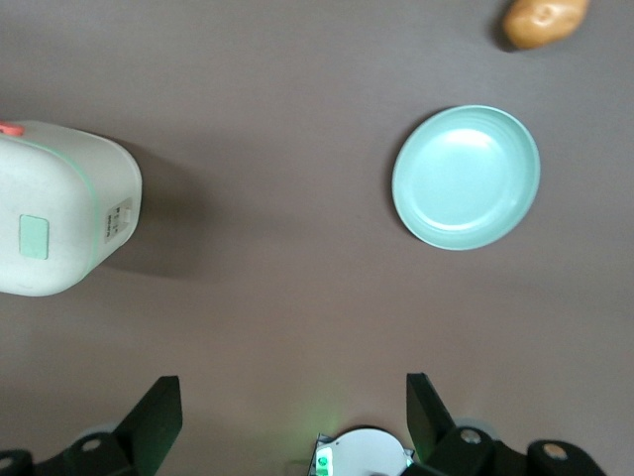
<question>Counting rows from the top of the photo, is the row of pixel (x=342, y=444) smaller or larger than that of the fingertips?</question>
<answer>larger</answer>
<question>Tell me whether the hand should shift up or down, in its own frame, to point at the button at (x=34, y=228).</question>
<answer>up</answer>
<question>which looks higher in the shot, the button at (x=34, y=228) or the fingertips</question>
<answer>the button at (x=34, y=228)</answer>
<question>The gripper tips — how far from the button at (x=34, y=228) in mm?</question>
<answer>~350 mm</answer>
